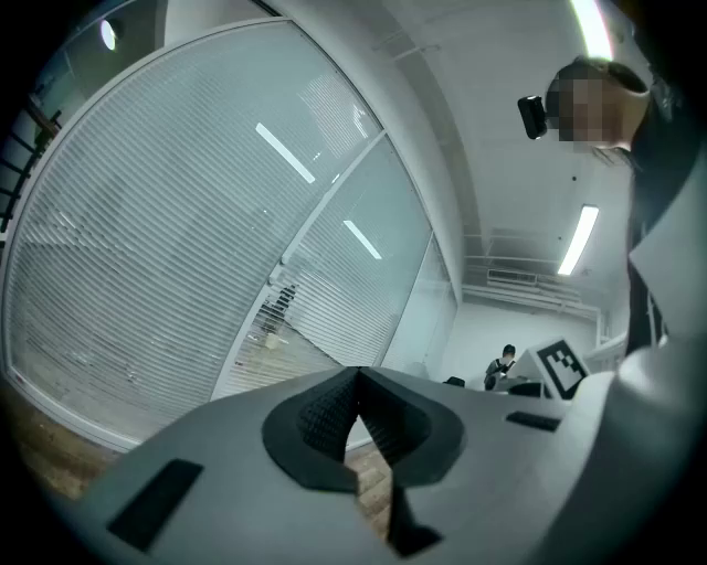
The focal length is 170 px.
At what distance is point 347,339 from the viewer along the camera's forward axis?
45.39 inches

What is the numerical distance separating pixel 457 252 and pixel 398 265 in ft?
7.13

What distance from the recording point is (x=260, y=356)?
734 millimetres

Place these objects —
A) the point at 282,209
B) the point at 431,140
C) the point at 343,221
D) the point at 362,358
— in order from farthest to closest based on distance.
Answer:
the point at 431,140 → the point at 362,358 → the point at 343,221 → the point at 282,209

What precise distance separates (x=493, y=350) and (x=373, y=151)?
411.0cm

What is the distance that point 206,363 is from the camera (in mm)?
558

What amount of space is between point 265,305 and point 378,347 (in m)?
1.05

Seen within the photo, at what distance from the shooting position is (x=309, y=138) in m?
0.74

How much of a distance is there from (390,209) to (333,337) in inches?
43.34

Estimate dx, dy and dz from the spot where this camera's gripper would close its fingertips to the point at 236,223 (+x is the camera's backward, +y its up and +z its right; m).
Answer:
(-0.498, 0.310, -0.511)

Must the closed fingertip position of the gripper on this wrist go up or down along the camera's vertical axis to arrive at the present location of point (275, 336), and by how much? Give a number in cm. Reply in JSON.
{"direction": "down", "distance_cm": 21.9}

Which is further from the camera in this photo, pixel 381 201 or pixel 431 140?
pixel 431 140

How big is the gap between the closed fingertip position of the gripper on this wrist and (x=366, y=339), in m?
1.26

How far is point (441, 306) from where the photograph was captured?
2591 mm

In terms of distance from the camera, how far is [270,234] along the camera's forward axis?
71.6 centimetres

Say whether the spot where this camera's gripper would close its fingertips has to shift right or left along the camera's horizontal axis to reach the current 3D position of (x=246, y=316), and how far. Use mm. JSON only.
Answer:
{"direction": "left", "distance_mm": 498}

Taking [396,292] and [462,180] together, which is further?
[462,180]

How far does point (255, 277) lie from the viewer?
0.70 meters

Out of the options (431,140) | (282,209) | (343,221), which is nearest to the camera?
(282,209)

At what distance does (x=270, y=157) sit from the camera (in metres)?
0.64

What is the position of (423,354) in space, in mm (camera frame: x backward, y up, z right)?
(-2336, -1104, 1065)

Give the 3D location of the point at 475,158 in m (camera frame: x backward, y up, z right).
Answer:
(-1.775, 1.832, 1.775)

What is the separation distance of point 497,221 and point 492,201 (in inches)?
17.23

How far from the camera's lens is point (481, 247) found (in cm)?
307.5

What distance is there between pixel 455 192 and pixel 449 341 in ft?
10.27

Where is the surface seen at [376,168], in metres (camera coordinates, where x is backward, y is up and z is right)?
(-1.132, 0.888, 0.169)
